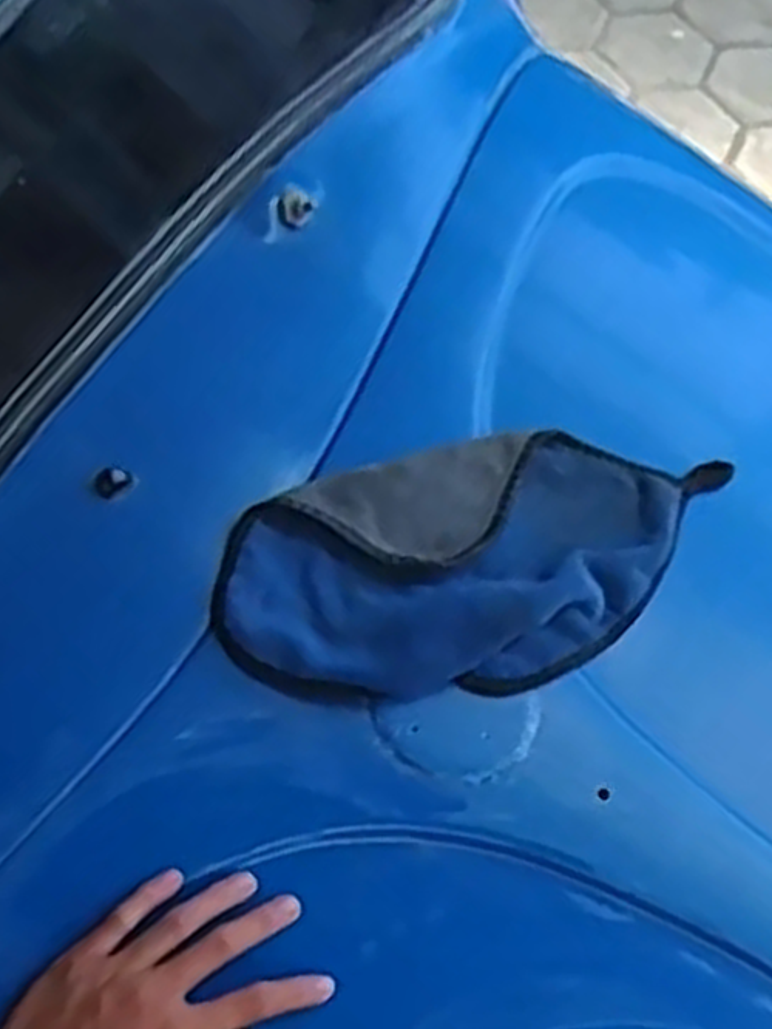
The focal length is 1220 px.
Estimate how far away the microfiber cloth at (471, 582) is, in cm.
71.2
